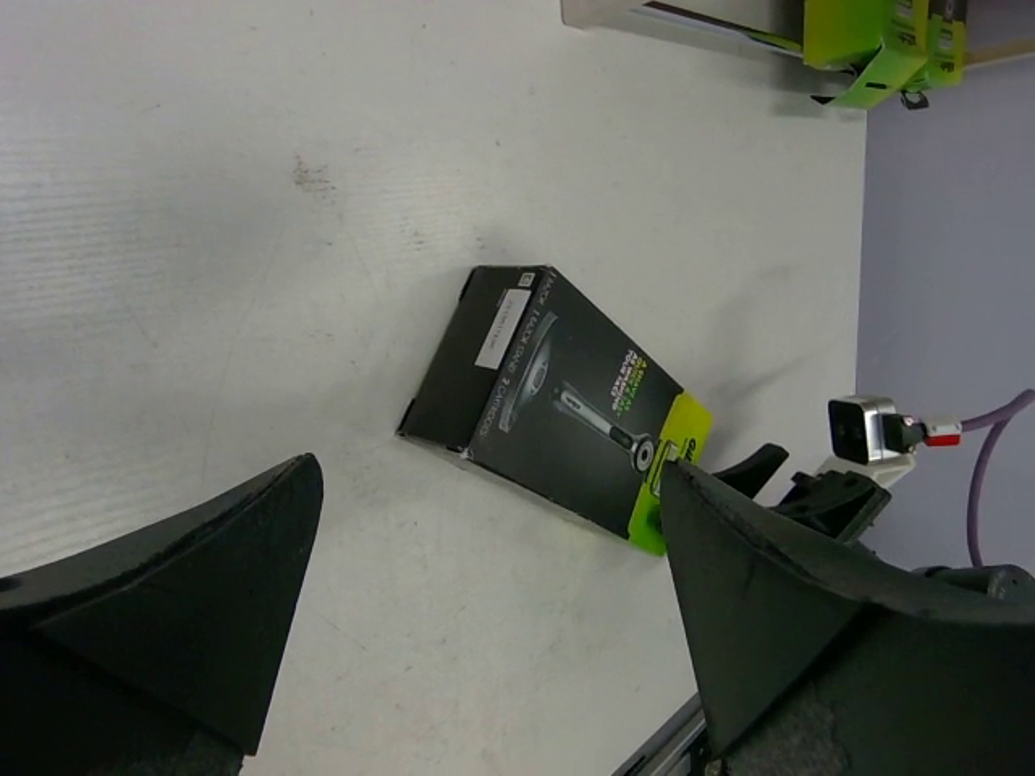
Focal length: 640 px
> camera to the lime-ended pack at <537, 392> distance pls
around 296 millimeters
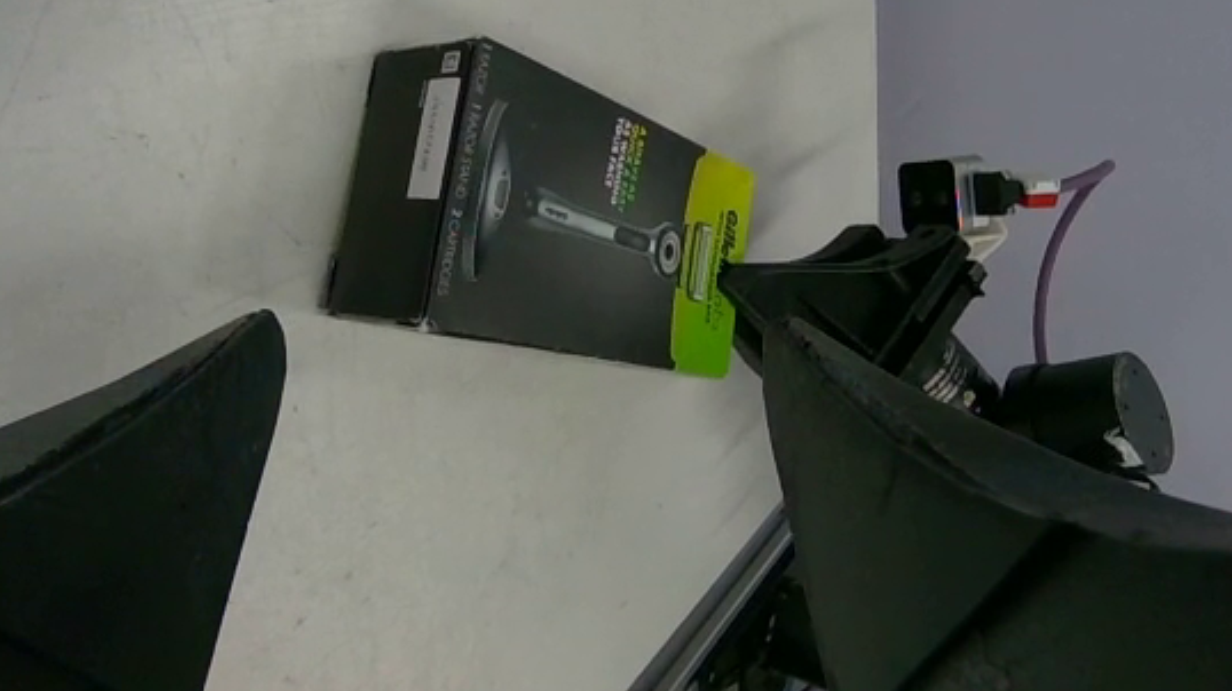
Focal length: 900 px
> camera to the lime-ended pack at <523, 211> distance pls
around 310 millimeters
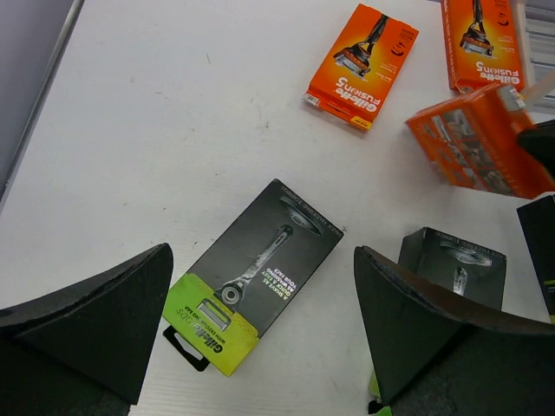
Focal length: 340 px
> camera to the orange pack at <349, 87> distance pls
around 454 millimeters
